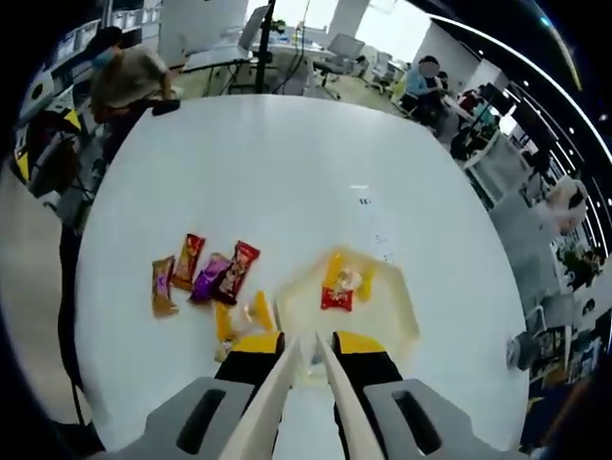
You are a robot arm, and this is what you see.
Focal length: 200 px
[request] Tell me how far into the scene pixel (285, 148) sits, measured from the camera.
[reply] I'd estimate 43.3 cm.
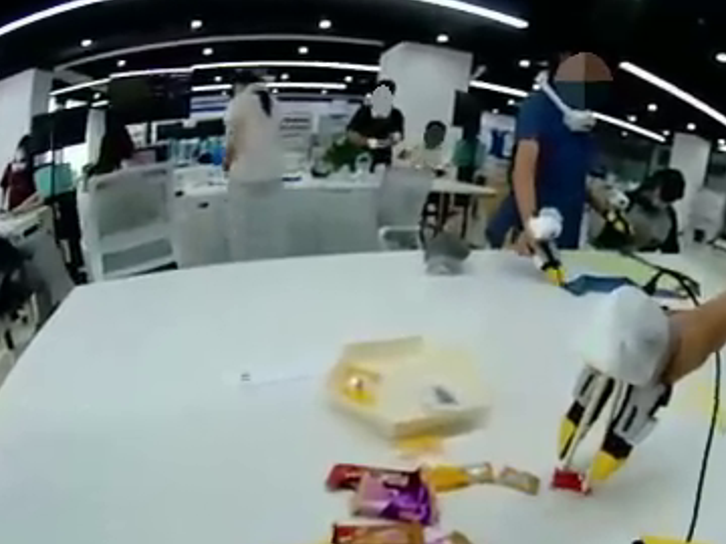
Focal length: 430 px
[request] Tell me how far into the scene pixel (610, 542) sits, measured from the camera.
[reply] I'd estimate 28.8 cm.
